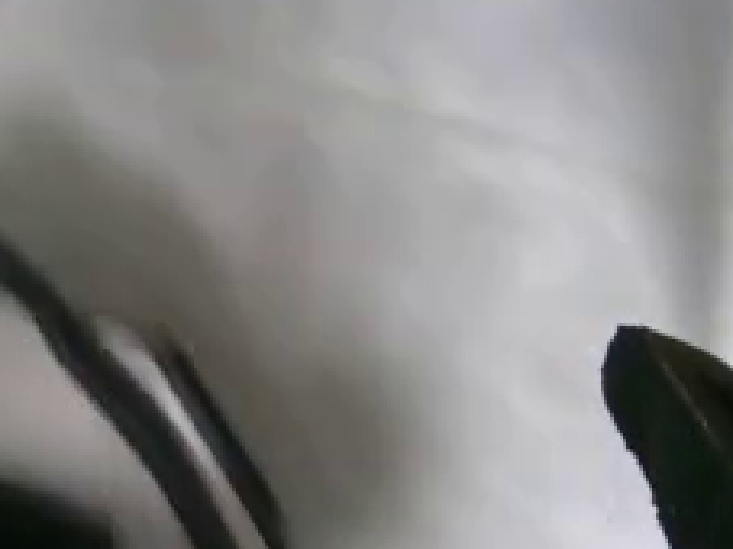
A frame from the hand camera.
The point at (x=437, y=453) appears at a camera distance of 79.6 cm.
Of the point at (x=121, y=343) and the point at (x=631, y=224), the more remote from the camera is the point at (x=631, y=224).
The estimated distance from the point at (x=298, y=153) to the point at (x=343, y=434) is 21.2 cm.
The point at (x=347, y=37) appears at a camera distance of 80.0 cm.
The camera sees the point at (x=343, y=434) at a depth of 79.7 cm.
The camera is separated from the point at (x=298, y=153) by 80.0 cm.
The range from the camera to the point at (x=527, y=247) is 79.9 cm.
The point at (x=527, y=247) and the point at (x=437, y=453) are 16.2 cm apart.
